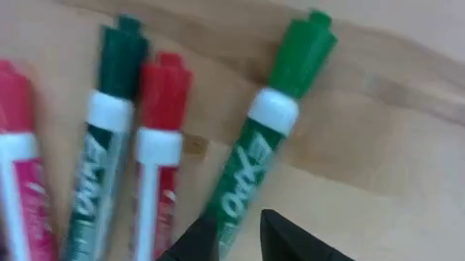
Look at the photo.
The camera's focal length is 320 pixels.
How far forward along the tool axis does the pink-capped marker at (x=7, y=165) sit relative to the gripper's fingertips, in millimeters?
Approx. 29 millimeters.

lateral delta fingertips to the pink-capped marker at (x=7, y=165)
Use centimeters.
Best guess: 10 centimeters to the left.

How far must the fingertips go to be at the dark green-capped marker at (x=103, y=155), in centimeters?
6 centimeters in a straight line.

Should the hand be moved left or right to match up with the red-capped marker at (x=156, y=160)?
Left.

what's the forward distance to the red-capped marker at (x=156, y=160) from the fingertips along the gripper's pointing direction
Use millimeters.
Roughly 24 millimeters ahead of the tips.

